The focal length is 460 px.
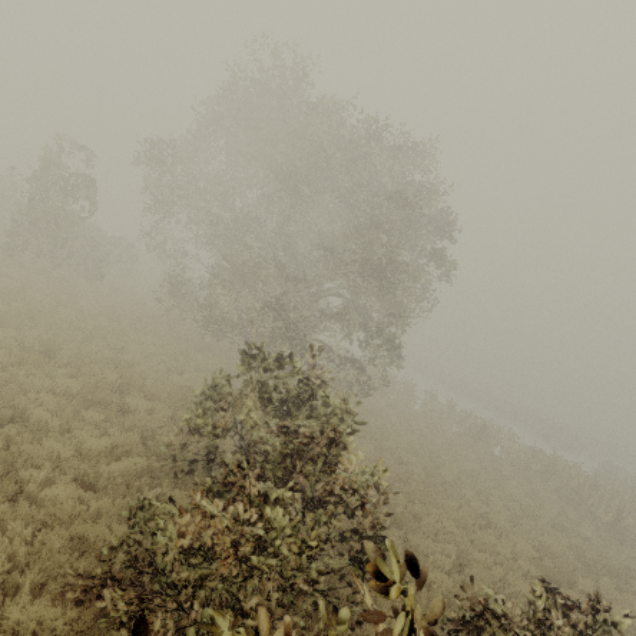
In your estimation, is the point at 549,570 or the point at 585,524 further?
the point at 585,524

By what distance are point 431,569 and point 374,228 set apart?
11.3 meters

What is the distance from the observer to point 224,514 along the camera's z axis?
4.69 metres

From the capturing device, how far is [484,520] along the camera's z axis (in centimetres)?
1446

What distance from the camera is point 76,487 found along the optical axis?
8.18 metres

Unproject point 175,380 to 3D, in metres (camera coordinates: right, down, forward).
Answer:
(-4.54, 1.98, 14.78)

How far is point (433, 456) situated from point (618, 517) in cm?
897

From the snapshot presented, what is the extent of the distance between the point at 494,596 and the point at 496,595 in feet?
0.10

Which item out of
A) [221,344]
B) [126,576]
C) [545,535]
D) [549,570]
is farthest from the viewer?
[221,344]

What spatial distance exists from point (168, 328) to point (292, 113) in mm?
12575

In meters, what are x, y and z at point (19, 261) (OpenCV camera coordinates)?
(-14.30, -2.74, 22.12)

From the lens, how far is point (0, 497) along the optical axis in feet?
21.3

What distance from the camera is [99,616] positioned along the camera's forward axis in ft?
18.5

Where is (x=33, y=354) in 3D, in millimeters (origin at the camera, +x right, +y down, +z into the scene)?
(-7054, 894, 11510)

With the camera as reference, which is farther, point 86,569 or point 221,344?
point 221,344

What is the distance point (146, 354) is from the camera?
16.3m

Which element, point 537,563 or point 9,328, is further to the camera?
point 9,328

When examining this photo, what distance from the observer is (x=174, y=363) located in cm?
1674

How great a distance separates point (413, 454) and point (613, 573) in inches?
285

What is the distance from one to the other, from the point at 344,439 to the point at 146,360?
33.9ft

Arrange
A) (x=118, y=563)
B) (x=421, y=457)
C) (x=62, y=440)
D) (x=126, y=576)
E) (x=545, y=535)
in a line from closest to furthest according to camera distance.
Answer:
(x=118, y=563) → (x=126, y=576) → (x=62, y=440) → (x=545, y=535) → (x=421, y=457)

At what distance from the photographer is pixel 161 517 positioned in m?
5.16

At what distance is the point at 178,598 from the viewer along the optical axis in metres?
4.59
